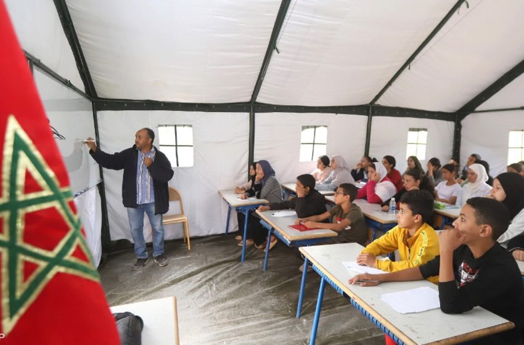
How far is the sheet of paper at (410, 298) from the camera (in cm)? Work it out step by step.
Edges: (384, 302), (438, 292)
Physical size ~ 26.4 cm
Apparent size = sqrt((438 - 384)**2 + (302 - 292)**2) = 55 px
Focal length ~ 290 px
Depth = focal length * physical size / apparent size = 290 * 26.4 / 55 = 139.2 cm
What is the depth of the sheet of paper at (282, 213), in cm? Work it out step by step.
Edges: (272, 213), (296, 213)
Physical size ~ 26.4 cm
Apparent size = 296 - 272 = 24 px
Depth = focal length * physical size / apparent size = 290 * 26.4 / 24 = 319.0 cm
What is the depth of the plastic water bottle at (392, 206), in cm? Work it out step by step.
Edges: (394, 198), (392, 214)
Physical size ~ 18.8 cm
Apparent size = sqrt((394 - 392)**2 + (214 - 198)**2) = 16 px
Depth = focal length * physical size / apparent size = 290 * 18.8 / 16 = 340.8 cm
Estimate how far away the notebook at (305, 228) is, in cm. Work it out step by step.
Edges: (290, 228), (318, 228)
Physical size ~ 25.3 cm
Apparent size = 318 - 290 = 28 px
Depth = focal length * physical size / apparent size = 290 * 25.3 / 28 = 262.0 cm
